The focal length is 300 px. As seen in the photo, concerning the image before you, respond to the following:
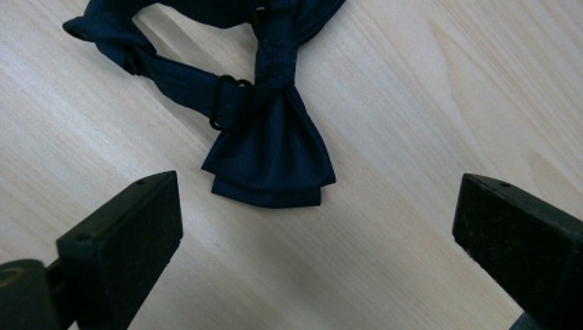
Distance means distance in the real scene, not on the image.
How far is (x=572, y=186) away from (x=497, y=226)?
13.2 cm

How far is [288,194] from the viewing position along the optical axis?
0.424ft

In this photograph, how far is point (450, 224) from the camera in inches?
6.00

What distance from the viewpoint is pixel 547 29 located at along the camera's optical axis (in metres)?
0.153

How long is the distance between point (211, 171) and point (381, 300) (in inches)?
4.17

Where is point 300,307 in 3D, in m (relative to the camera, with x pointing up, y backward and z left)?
(-0.069, -0.144, -0.005)

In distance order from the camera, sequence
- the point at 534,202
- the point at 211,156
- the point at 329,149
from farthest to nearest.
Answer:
1. the point at 329,149
2. the point at 211,156
3. the point at 534,202

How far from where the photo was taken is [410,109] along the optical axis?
0.146m

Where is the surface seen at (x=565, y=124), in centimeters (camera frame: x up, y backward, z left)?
(2.1, -15.8, -14.6)

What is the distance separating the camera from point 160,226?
77mm

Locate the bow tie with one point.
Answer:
(271, 154)

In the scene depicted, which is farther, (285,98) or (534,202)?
(285,98)

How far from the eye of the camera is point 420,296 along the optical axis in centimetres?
15.3

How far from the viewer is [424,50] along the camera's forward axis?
14.5 cm

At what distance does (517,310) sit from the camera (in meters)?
0.161

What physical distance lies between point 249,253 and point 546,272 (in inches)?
4.24

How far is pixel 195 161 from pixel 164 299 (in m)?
0.064
